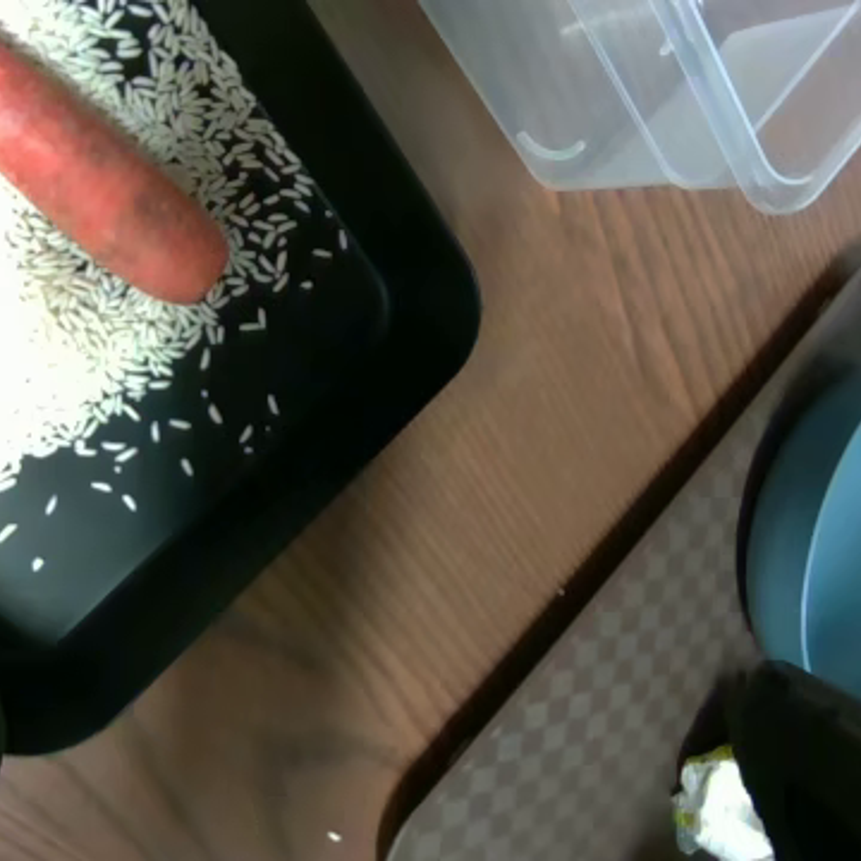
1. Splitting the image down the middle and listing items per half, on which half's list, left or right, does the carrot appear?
left
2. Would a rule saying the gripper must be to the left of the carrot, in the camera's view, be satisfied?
no
